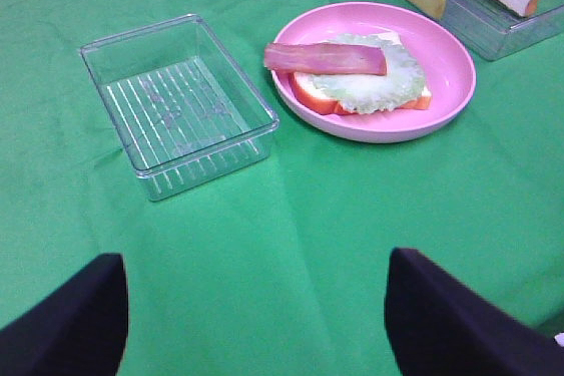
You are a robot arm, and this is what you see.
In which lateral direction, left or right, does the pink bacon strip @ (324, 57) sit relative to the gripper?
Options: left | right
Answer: right
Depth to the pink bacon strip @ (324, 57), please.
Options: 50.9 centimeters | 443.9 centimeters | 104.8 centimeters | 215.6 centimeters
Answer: 50.9 centimeters
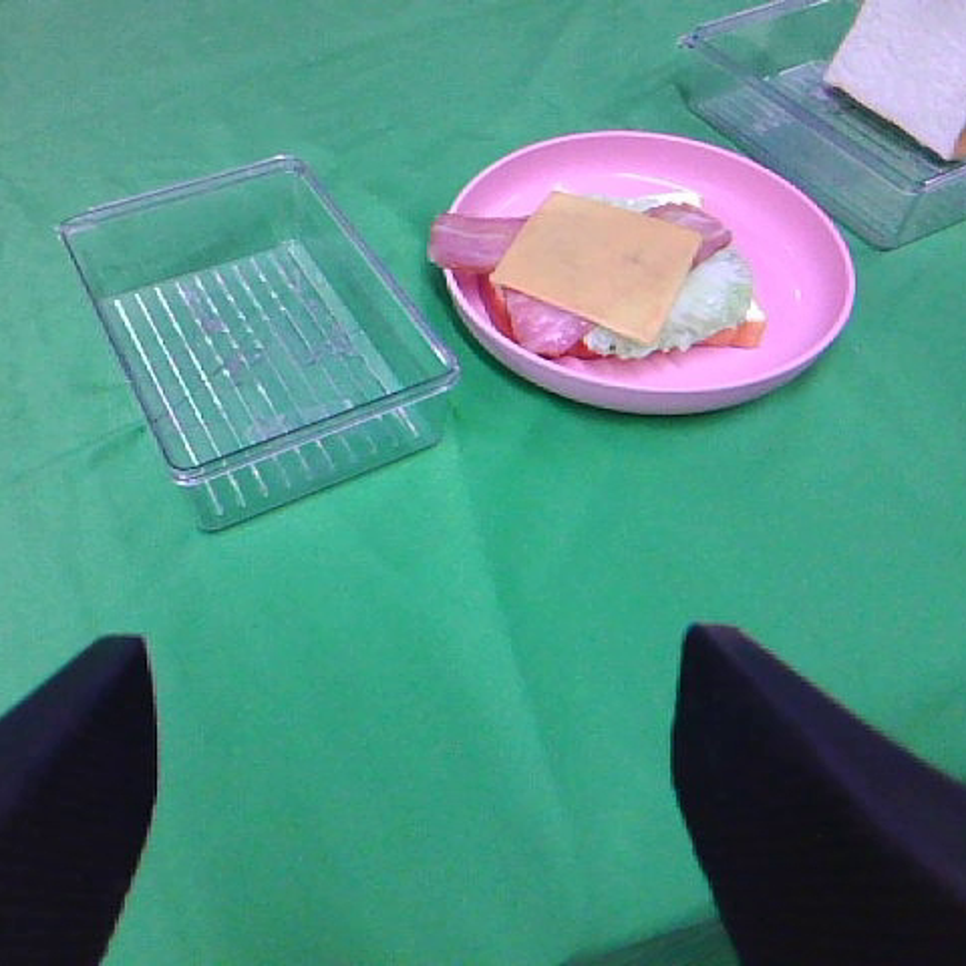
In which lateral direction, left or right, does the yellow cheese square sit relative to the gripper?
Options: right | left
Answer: right
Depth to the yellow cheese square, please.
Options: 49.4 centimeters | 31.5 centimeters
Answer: 49.4 centimeters
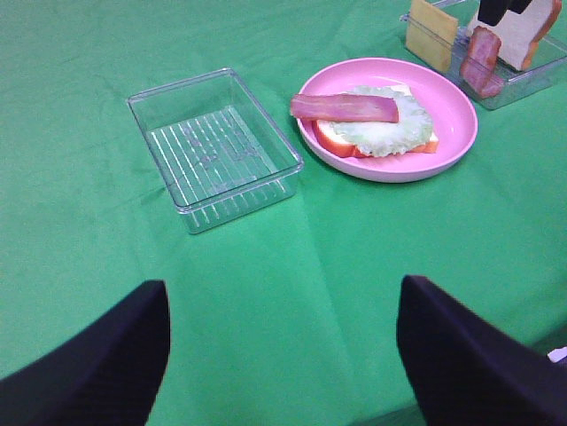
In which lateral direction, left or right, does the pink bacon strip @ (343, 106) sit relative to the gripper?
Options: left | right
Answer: right
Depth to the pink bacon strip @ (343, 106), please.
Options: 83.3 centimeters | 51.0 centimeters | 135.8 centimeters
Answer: 51.0 centimeters
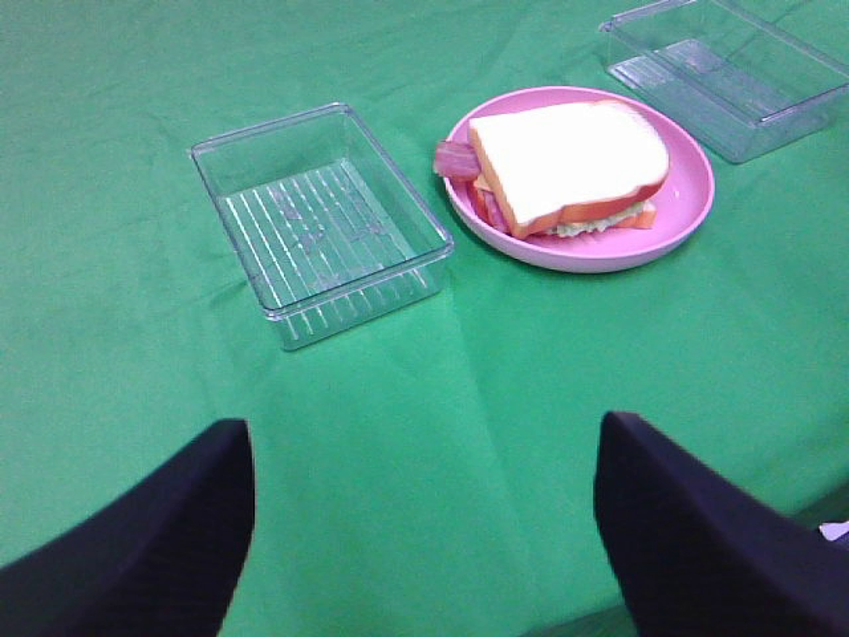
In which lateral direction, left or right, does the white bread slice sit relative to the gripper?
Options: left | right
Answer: right
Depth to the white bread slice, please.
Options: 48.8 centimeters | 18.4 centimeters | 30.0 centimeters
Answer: 48.8 centimeters
